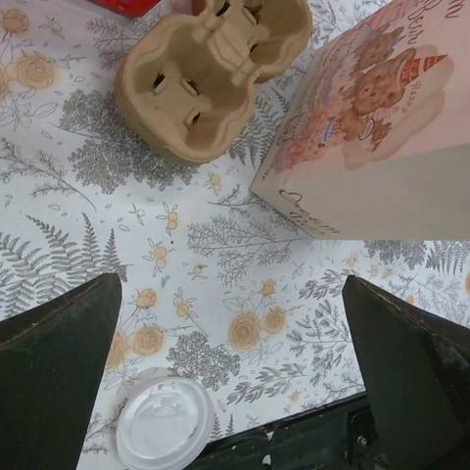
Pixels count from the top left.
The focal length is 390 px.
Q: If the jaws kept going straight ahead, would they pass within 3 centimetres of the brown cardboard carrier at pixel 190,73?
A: no
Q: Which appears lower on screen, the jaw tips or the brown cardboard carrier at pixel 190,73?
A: the jaw tips
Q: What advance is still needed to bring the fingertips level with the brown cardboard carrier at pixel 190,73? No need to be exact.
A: 25 centimetres
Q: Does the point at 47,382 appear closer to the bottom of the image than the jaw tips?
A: yes
